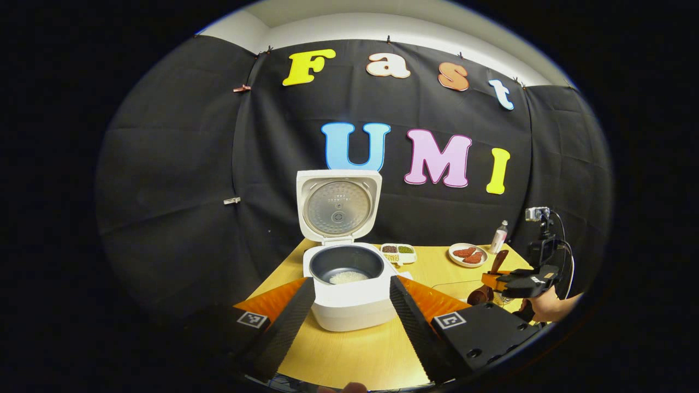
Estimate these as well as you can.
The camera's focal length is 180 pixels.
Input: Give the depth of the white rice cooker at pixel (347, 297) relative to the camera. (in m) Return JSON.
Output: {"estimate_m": 0.280}
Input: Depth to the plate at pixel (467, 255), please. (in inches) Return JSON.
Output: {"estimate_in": 25.4}
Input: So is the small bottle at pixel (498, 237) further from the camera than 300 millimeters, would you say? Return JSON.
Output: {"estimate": true}
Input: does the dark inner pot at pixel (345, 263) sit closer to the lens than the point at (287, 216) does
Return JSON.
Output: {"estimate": true}
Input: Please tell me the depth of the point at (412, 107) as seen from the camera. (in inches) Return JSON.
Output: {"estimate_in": 28.4}
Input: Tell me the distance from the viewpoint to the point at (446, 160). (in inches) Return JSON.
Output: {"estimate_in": 29.9}
